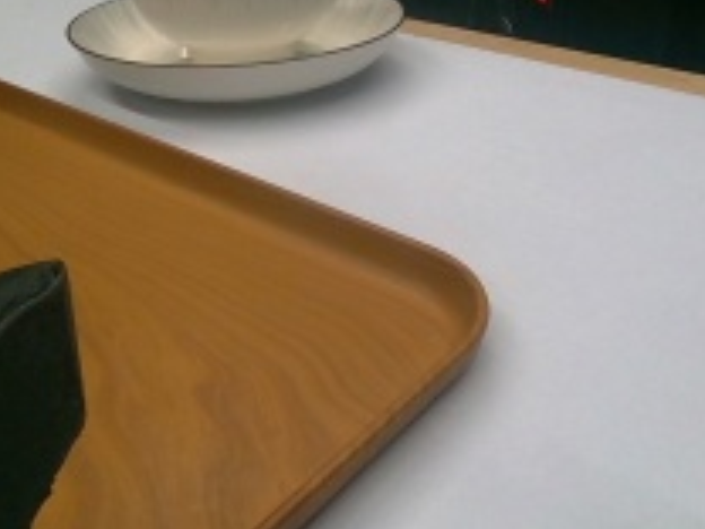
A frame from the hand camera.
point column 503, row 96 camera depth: 14.7 inches.
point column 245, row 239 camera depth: 10.0 inches.
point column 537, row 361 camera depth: 8.0 inches.
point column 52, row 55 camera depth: 17.1 inches.
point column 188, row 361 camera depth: 7.9 inches.
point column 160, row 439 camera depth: 7.0 inches.
